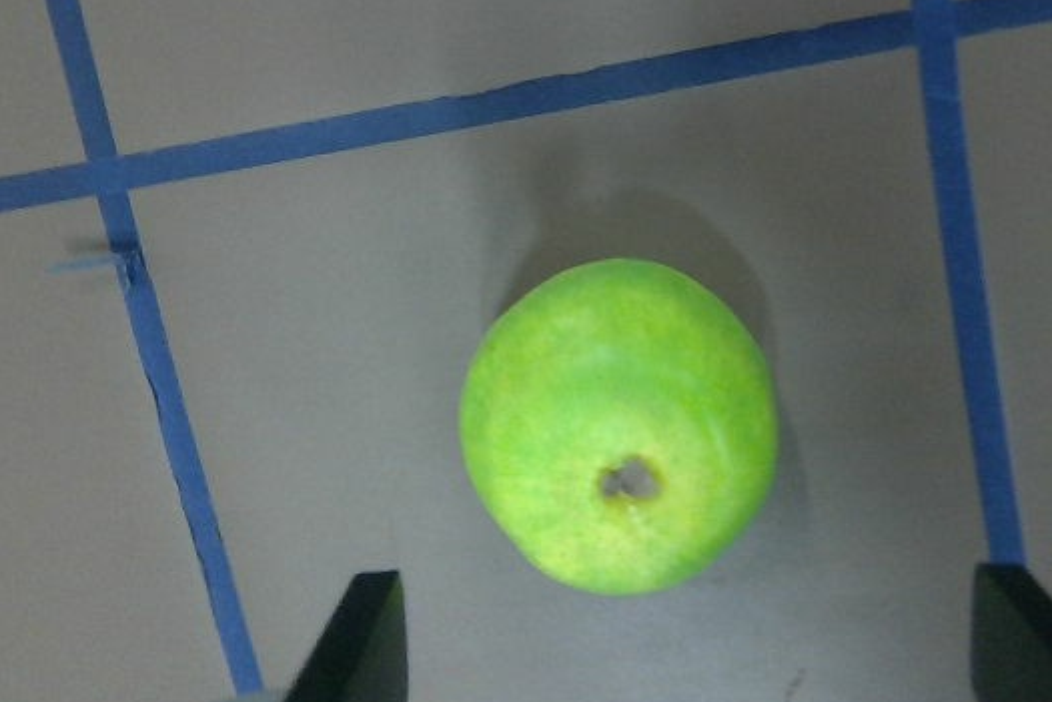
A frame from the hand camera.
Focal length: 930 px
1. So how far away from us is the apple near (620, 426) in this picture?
Seen from the camera, the apple near (620, 426) lies at a depth of 8.1 in.
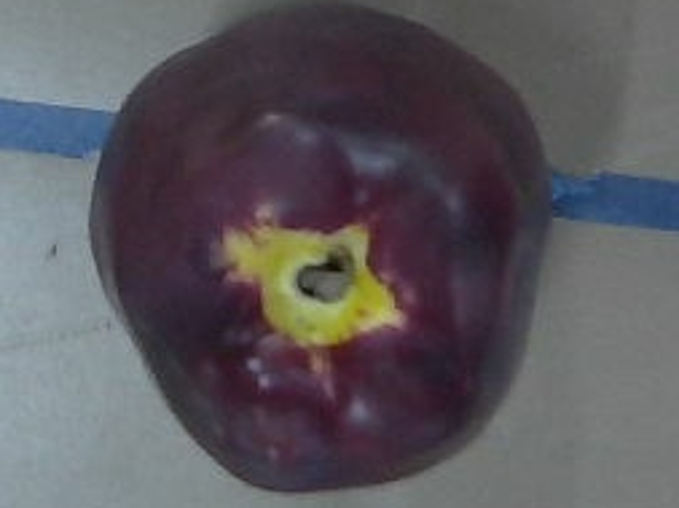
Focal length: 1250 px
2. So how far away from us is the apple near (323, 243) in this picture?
Seen from the camera, the apple near (323, 243) lies at a depth of 6.8 in.
